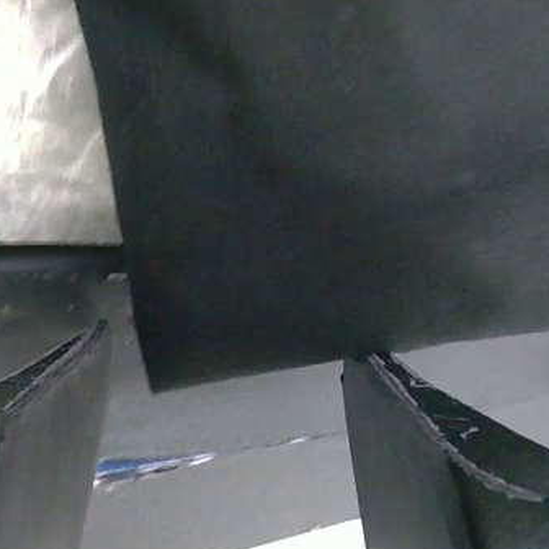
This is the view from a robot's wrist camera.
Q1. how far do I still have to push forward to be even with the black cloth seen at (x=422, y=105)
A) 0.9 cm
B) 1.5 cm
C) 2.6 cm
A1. C)

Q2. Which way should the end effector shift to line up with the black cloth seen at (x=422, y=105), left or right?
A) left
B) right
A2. B)

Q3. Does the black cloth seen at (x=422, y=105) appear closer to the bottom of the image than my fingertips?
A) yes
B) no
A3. B)

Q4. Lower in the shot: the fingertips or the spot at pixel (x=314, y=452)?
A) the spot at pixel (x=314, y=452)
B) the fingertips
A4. A)

